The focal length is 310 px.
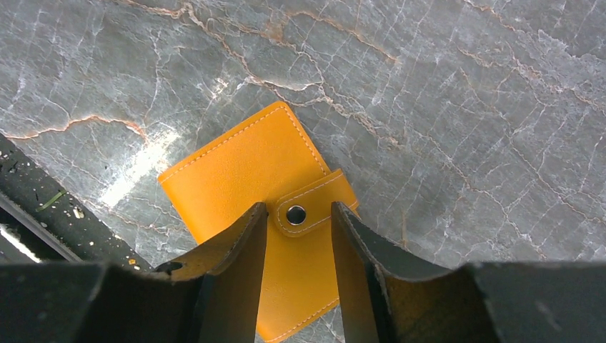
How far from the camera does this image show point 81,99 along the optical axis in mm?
156

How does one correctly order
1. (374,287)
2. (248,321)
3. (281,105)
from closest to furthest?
1. (374,287)
2. (248,321)
3. (281,105)

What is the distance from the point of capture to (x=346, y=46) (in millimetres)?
165

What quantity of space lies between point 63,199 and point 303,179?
0.140 meters

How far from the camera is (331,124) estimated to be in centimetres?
16.7

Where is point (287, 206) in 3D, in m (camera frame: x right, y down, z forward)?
(-0.007, 0.016, 0.148)

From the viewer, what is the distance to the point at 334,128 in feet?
0.550

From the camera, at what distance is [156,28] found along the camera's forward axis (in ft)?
0.512

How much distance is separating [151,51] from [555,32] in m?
0.223

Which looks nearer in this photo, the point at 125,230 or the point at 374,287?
the point at 374,287

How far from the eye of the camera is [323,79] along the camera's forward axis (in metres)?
0.165

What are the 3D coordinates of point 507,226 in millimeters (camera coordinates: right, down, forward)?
(122, 32, 181)

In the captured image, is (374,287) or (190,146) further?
(190,146)

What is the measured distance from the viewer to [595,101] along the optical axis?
18.0 centimetres

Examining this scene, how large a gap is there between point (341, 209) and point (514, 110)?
0.419 ft

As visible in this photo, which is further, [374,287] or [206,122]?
[206,122]

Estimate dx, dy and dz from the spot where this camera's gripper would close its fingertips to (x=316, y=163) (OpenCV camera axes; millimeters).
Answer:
(8, -22, 3)

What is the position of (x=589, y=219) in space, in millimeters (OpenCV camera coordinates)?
(175, 28, 186)

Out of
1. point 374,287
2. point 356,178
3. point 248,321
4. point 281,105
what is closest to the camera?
point 374,287

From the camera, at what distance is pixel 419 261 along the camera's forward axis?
78 millimetres

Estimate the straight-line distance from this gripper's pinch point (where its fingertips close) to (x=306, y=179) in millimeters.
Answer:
14

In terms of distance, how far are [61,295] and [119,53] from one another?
6.25 inches

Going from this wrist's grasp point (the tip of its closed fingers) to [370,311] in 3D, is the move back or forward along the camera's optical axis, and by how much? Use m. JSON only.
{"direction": "back", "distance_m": 0.087}

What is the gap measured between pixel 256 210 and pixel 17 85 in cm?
13.9

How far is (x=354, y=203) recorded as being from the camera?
156mm

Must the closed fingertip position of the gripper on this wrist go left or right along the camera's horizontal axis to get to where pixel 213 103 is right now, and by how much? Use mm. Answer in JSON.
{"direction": "left", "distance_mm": 45}

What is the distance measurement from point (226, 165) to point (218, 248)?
0.066 meters
